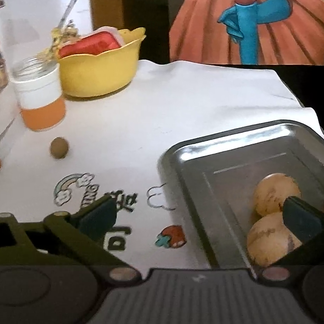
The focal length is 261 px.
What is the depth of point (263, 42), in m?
0.836
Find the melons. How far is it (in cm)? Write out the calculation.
Location: (276, 193)
Opposite edges: (254, 209), (293, 178)
Size in the image = sqrt((293 - 254)^2 + (209 - 178)^2) = 50 px
True size ≈ 4.5 cm
Distance = focal length * true size / size in the image = 261 * 4.5 / 50 = 23.5 cm
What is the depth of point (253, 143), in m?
0.334
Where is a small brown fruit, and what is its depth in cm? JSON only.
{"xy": [59, 147], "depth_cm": 30.5}
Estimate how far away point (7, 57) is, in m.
0.309
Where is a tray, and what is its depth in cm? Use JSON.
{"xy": [182, 158], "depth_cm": 31.1}
